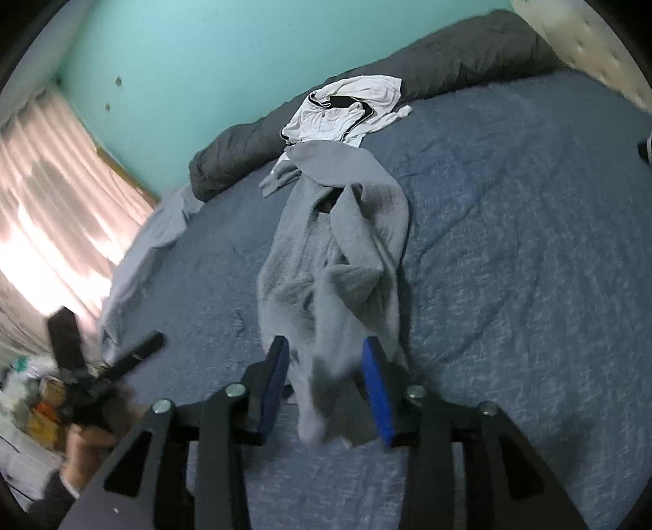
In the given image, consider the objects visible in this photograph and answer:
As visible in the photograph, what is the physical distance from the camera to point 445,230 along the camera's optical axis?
32.8 cm

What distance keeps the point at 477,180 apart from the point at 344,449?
1.445 ft

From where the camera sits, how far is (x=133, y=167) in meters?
1.49

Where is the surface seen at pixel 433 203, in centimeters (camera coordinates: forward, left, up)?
(37.3, -17.7, 12.6)

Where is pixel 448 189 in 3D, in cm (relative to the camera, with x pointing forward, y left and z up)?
(37.2, -20.8, 15.4)

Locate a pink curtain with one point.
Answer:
(52,204)

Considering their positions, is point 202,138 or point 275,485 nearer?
point 275,485

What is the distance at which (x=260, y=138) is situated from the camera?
3.072 ft

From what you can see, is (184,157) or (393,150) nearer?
(393,150)

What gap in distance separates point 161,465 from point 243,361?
374mm

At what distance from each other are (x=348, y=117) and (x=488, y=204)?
638 millimetres

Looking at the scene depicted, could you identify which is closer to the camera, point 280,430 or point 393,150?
point 280,430

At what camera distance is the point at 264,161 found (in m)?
1.00

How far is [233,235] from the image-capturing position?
72.7cm

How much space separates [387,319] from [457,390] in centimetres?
10.5

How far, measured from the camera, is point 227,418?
0.07 meters

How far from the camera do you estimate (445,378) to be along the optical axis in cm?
22.5

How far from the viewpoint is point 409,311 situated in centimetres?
29.5
